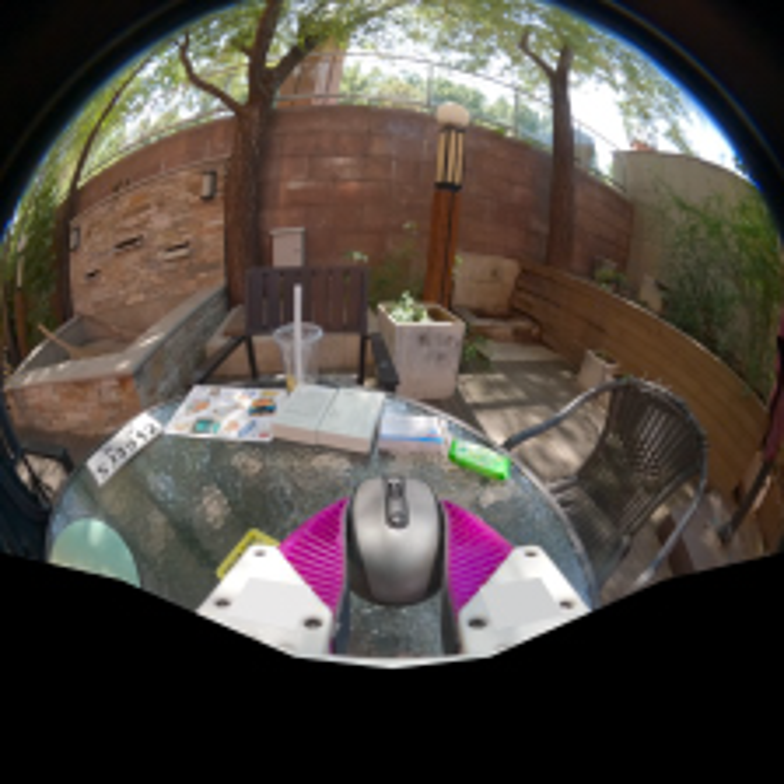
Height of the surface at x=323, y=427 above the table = 25 mm
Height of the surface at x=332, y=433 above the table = 23 mm
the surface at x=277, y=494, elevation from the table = 0 mm
